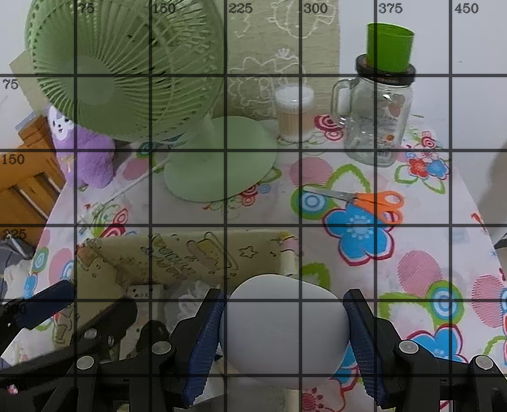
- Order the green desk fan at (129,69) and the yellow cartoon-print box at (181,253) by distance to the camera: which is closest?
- the green desk fan
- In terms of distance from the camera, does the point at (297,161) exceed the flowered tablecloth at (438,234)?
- yep
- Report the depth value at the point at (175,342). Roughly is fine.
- about 3 inches
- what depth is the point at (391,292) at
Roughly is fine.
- about 9 inches
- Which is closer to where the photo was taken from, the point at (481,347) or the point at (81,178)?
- the point at (481,347)
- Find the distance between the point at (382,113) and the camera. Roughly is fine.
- about 11 inches
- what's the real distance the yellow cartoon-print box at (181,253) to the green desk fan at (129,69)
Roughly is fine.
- about 6 inches
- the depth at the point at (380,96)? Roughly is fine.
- about 10 inches
